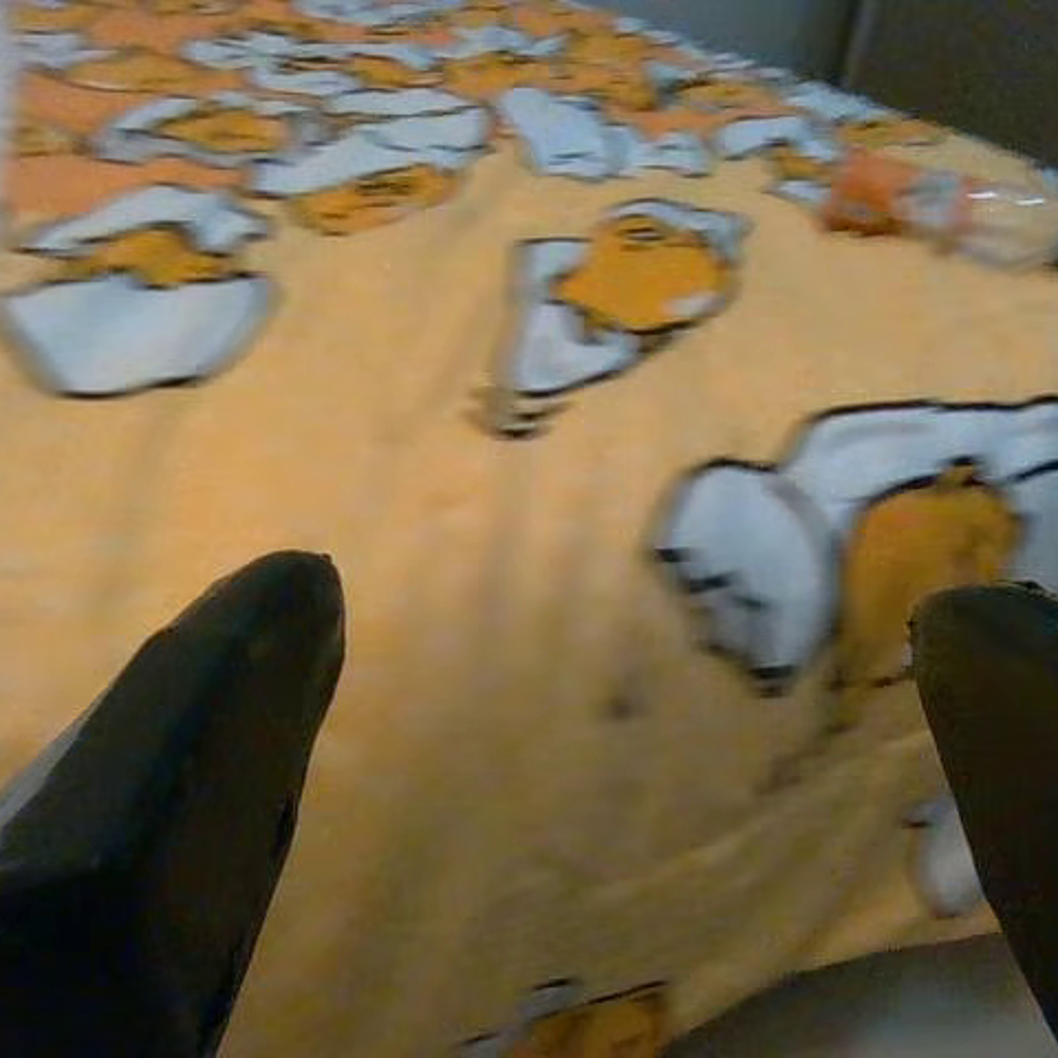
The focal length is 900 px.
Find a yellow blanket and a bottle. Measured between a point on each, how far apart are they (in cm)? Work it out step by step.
Yellow blanket: pixel (640, 446), depth ≈ 42.4 cm
Bottle: pixel (1012, 225), depth ≈ 61.2 cm
Offset across the image ≈ 32.2 cm
Depth offset = 61.2 - 42.4 = 18.8 cm
Total distance = sqrt(offset across the image^2 + depth offset^2) = sqrt(32.2^2 + 18.8^2) = 37.3 cm
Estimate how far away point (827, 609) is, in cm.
44.0
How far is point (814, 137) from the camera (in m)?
0.81
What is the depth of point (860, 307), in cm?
55.0
